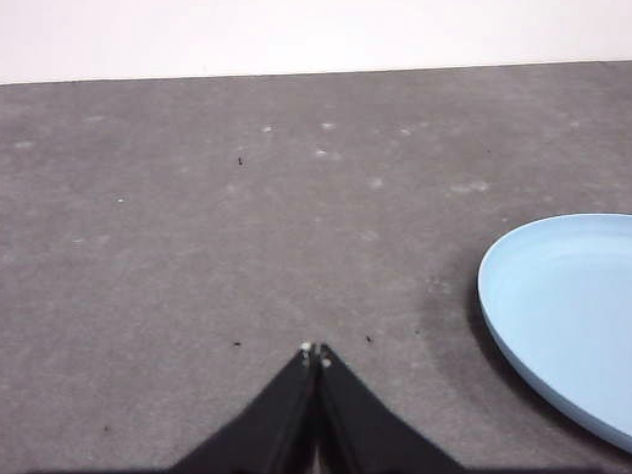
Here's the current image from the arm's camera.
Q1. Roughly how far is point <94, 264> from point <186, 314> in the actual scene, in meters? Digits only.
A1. 0.09

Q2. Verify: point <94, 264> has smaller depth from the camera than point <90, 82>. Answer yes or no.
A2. Yes.

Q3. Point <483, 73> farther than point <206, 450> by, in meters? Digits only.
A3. 0.66

